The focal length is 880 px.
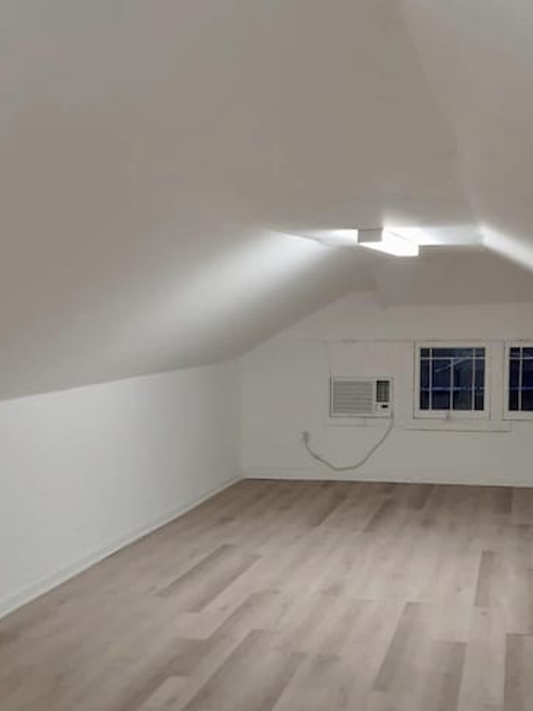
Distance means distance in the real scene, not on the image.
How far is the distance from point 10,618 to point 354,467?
176 inches

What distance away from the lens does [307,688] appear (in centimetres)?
377

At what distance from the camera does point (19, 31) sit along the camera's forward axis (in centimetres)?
175

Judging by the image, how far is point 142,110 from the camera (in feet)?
7.45

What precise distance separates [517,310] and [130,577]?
14.7 feet

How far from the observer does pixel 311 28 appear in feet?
5.96

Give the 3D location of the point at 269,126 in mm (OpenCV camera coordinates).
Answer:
(11, -644, 2534)

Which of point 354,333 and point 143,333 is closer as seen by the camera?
point 143,333

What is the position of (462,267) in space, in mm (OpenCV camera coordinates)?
(1695, -754, 7599)

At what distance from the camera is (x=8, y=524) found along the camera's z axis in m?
4.84

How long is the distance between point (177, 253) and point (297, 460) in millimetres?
5052

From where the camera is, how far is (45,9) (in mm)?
1666

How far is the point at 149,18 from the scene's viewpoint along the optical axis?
5.67 ft

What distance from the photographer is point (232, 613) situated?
479 cm

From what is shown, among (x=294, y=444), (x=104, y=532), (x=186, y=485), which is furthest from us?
(x=294, y=444)

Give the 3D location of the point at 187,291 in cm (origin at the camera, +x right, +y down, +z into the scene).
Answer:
(-42, -34, 482)

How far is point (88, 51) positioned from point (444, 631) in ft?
11.6

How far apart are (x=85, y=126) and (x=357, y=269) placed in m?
4.92

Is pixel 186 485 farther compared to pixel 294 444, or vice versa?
pixel 294 444

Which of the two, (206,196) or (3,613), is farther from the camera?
(3,613)

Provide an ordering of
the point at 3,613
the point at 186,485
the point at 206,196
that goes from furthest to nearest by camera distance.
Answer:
the point at 186,485, the point at 3,613, the point at 206,196

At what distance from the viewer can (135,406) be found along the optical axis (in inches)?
254

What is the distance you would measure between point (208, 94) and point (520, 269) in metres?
5.66
